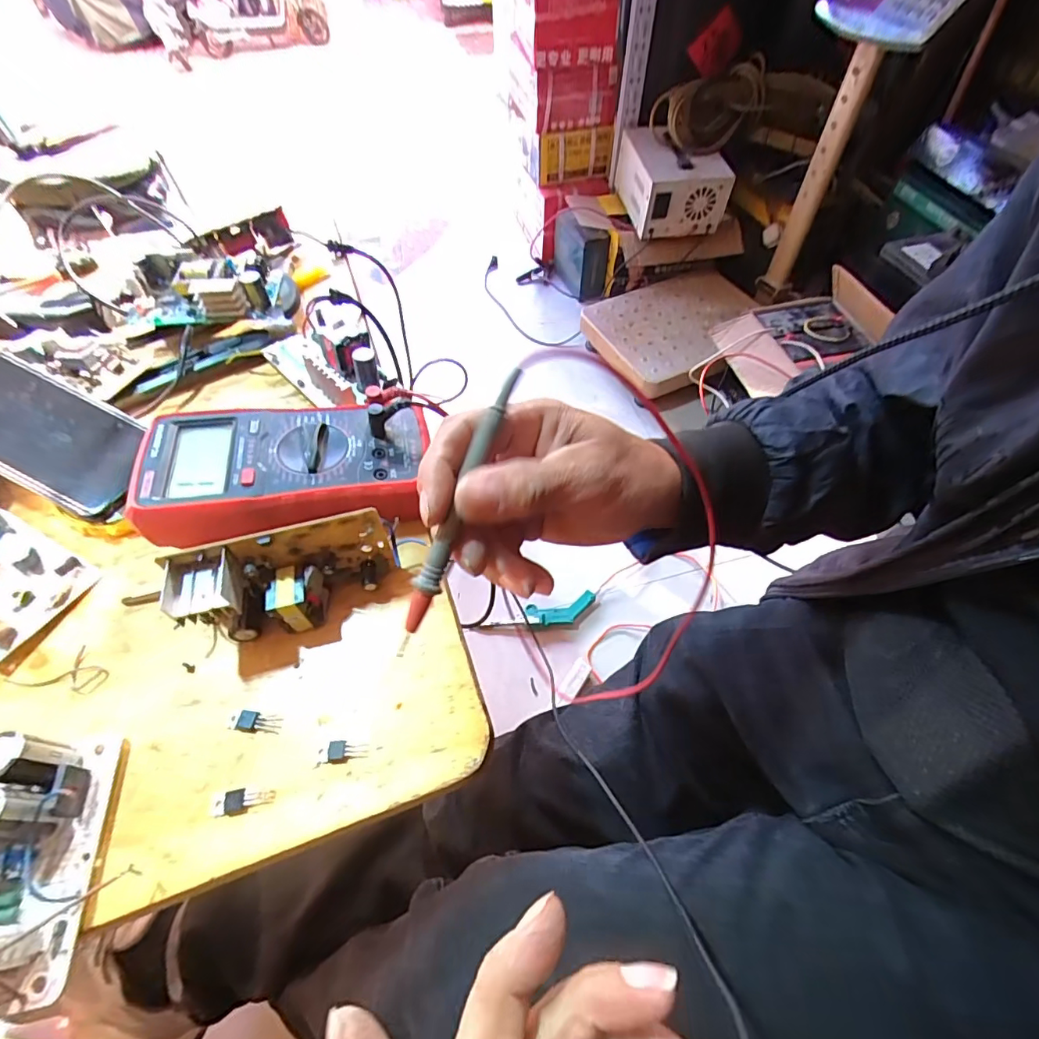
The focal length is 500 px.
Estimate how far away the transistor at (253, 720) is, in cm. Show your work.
Opposite edges: (231, 719), (281, 726)
Physical span ≈ 2.8 cm
Apparent span = √((281 - 231)² + (726 - 719)²) = 50 px
Distance = focal length · physical span / apparent span = 500 · 2.8 / 50 = 28.0 cm
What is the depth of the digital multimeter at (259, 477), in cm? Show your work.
Opposite edges: (128, 486), (420, 464)
Physical span ≈ 19.3 cm
Apparent span = √((420 - 128)² + (486 - 464)²) = 293 px
Distance = focal length · physical span / apparent span = 500 · 19.3 / 293 = 32.9 cm
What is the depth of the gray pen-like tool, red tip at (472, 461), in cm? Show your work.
Opposite edges: (503, 383), (402, 651)
Physical span ≈ 12.7 cm
Apparent span = √((503 - 402)² + (651 - 383)²) = 286 px
Distance = focal length · physical span / apparent span = 500 · 12.7 / 286 = 22.2 cm
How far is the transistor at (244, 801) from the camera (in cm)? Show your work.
Opposite edges: (212, 807), (276, 793)
Physical span ≈ 3.4 cm
Apparent span = √((276 - 212)² + (807 - 793)²) = 66 px
Distance = focal length · physical span / apparent span = 500 · 3.4 / 66 = 25.8 cm
